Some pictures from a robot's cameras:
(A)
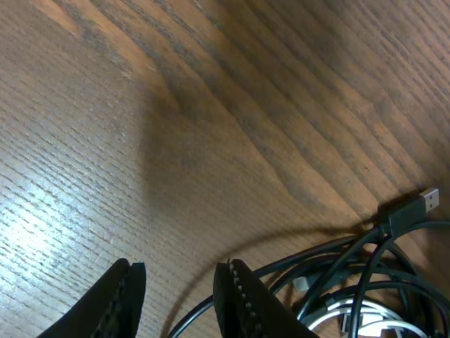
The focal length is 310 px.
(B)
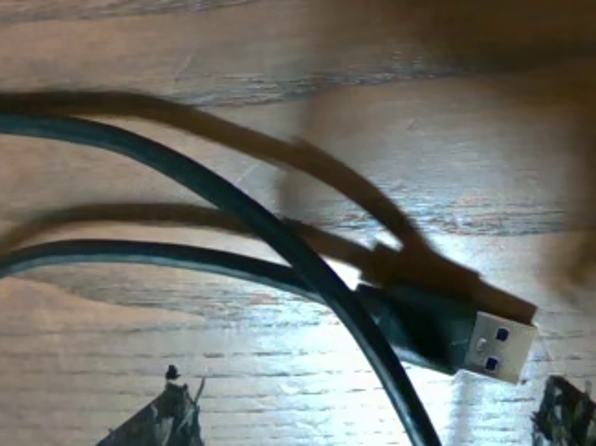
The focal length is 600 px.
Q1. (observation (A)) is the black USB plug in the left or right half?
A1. right

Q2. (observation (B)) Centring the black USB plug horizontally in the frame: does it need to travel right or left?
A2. left

